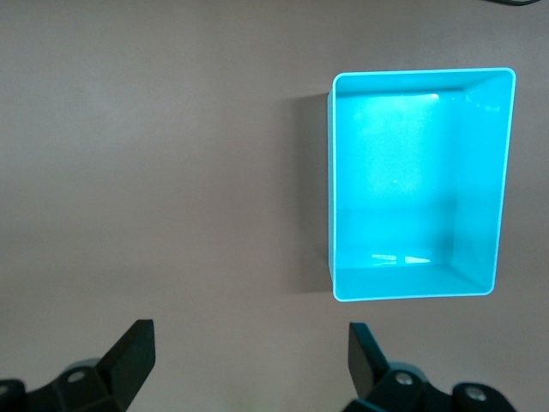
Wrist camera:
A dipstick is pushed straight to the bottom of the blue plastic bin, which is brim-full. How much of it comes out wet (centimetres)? 10.6
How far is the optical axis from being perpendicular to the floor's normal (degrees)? 79
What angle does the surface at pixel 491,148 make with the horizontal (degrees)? 88
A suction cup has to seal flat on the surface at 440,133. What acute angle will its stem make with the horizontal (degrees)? 90
